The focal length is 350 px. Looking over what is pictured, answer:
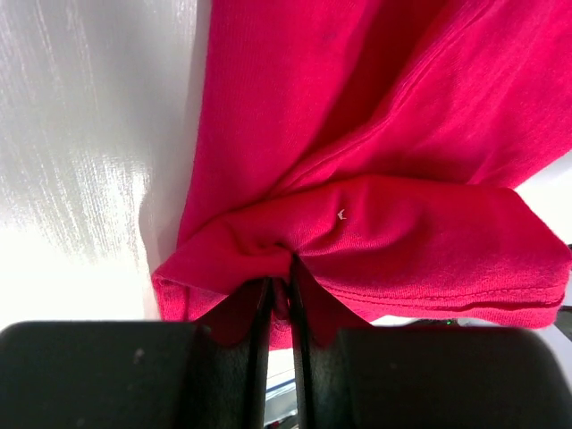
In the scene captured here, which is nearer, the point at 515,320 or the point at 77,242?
the point at 77,242

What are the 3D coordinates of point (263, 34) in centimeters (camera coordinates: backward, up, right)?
(-8.0, 4.2, -0.5)

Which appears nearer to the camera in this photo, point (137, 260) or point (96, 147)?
point (96, 147)

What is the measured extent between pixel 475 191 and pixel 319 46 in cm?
9.6

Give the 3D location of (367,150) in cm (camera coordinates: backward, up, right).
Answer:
(-12.7, 2.4, 2.9)

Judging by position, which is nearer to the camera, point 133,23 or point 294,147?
point 133,23

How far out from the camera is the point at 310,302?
91 millimetres

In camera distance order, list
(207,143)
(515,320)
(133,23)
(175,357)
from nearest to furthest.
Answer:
1. (175,357)
2. (133,23)
3. (207,143)
4. (515,320)

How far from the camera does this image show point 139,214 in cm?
10.5

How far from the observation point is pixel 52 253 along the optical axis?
10.4 centimetres

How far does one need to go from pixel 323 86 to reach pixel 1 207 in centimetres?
8.8

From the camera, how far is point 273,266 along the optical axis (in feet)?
0.392

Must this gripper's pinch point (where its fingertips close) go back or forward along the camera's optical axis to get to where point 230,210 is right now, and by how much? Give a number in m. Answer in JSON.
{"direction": "back", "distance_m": 0.030}

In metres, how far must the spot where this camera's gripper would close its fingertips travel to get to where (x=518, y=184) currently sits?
0.119

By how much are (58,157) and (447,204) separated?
0.428 ft

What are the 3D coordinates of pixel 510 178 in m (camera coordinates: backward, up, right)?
(-0.159, 0.017, 0.102)

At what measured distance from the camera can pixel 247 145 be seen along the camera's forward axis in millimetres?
102

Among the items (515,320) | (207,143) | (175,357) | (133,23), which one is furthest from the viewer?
(515,320)

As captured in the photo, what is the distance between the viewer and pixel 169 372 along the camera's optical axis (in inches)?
1.26

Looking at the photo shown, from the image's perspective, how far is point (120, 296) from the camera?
13.8 centimetres

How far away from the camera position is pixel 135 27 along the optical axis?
0.213 ft

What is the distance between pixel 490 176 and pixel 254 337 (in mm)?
140

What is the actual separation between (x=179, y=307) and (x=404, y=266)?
89mm

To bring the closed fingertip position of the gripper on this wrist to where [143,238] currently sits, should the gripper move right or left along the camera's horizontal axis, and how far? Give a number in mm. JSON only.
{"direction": "left", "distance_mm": 44}

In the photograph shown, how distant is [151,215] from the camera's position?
0.108m

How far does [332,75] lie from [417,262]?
0.254 feet

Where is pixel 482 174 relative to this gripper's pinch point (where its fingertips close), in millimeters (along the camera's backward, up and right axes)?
(-6, 37, 91)
